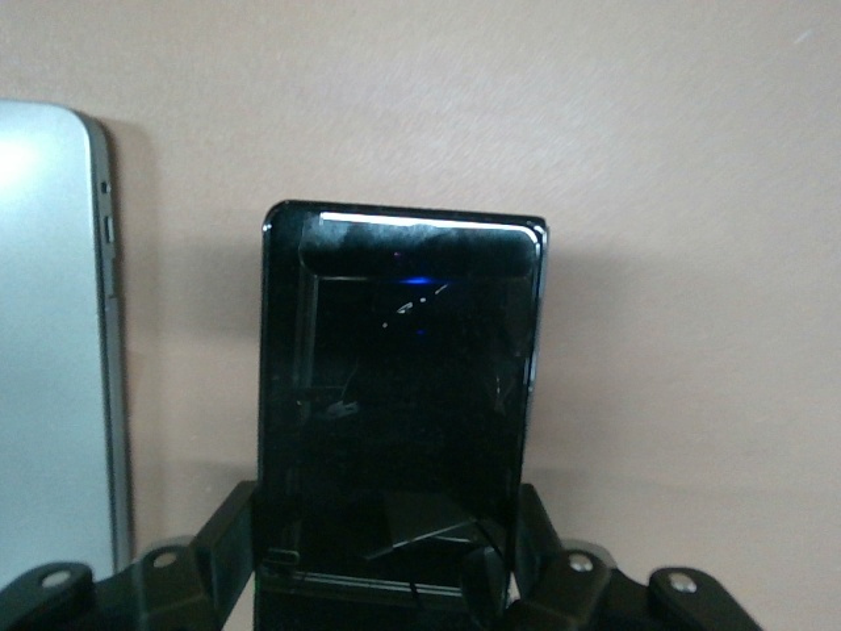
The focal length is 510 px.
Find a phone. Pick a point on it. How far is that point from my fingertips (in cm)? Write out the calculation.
Where the fingertips would meet: at (390, 502), depth ≈ 16.4 cm
Phone: at (398, 347), depth ≈ 12.3 cm
Forward = object depth - fingertip depth = 12.3 - 16.4 = -4.1 cm
Right of the fingertips ≈ 0.5 cm
Down from the fingertips ≈ -5.2 cm
Total distance = √(forward² + right² + down²) = √((-4.1)² + 0.5² + (-5.2)²) = 6.6 cm
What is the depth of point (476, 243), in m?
0.12
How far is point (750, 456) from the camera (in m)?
0.16
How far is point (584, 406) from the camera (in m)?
0.16
